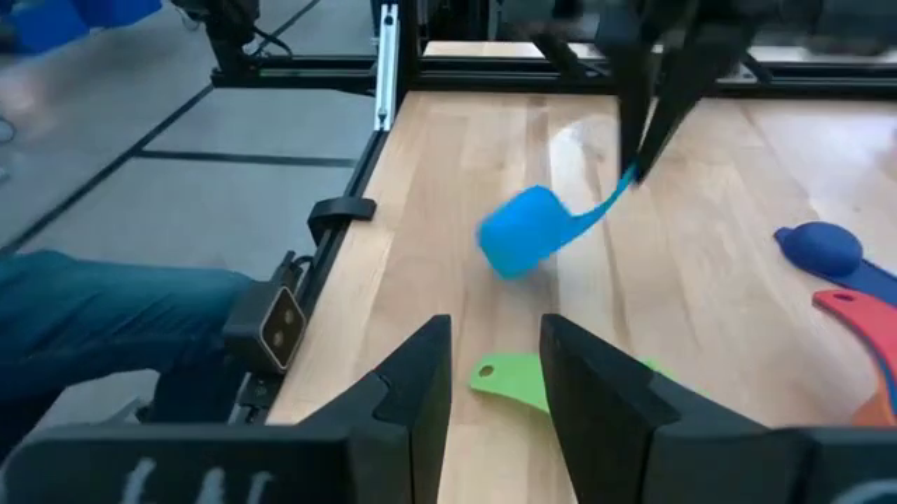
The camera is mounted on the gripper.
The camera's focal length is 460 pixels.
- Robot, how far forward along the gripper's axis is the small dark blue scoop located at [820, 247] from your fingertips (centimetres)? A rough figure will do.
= 23
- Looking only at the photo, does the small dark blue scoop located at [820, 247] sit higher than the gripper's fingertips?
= yes
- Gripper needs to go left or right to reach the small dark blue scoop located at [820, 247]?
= right
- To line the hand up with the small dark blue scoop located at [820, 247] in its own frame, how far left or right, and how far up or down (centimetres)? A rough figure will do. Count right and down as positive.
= (27, 6)
